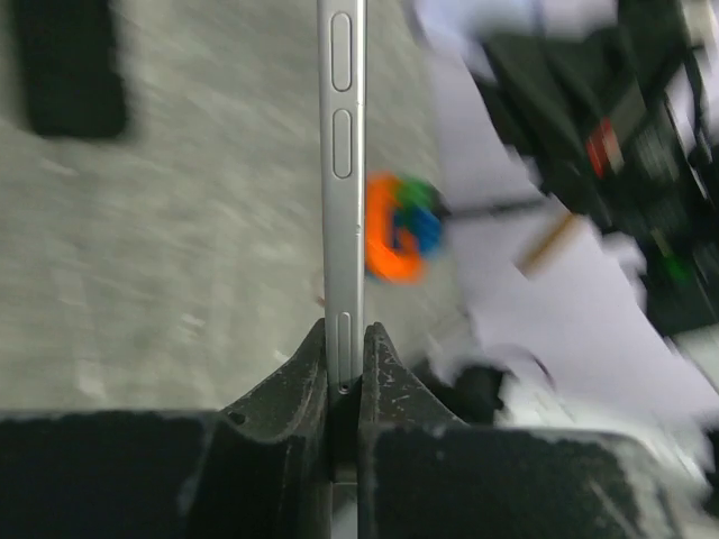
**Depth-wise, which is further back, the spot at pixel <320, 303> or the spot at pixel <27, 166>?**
the spot at pixel <320, 303>

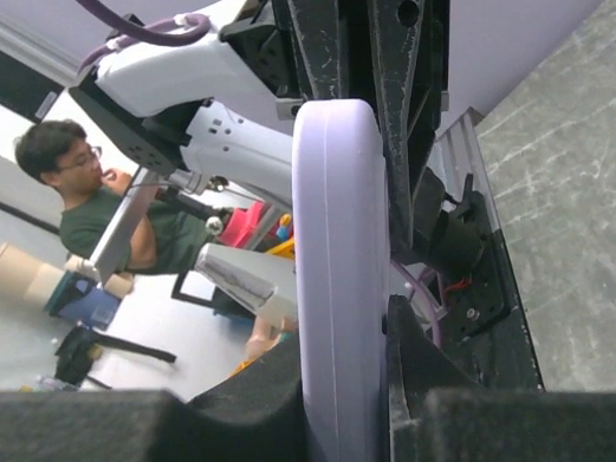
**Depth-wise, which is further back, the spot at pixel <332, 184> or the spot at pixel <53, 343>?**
the spot at pixel <53, 343>

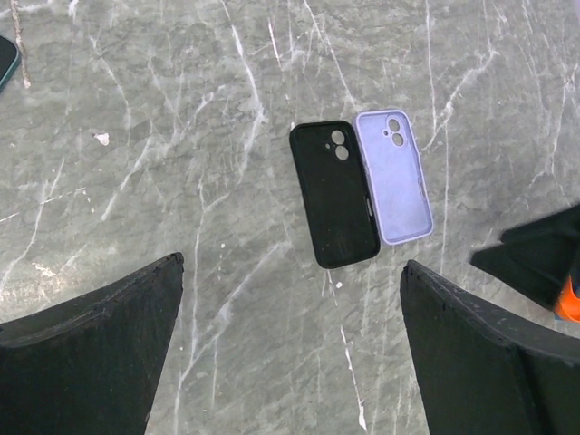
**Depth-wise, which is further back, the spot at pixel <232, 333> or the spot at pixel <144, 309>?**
the spot at pixel <232, 333>

